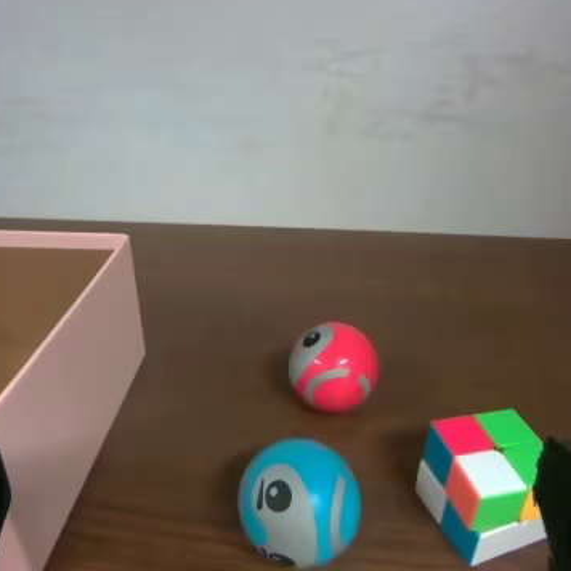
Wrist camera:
After rotating the photo 90 degrees counterclockwise, is the red ball at [334, 366] higher or lower than the colour cube at [486, 481]?
a. higher b. lower
b. lower
With scissors working up from the picture's bottom, which of the blue ball at [297, 499] or the red ball at [334, 366] do they reach first?
a. the red ball b. the blue ball
b. the blue ball
If you faced the camera, which of your ears, left or right, would be nearer to the colour cube at [486, 481]?
a. left b. right
a. left
If you convert top-origin pixel y to y-up coordinates using y' = height - y, which has the smaller y', the colour cube at [486, 481] or the red ball at [334, 366]?
a. the red ball b. the colour cube
b. the colour cube
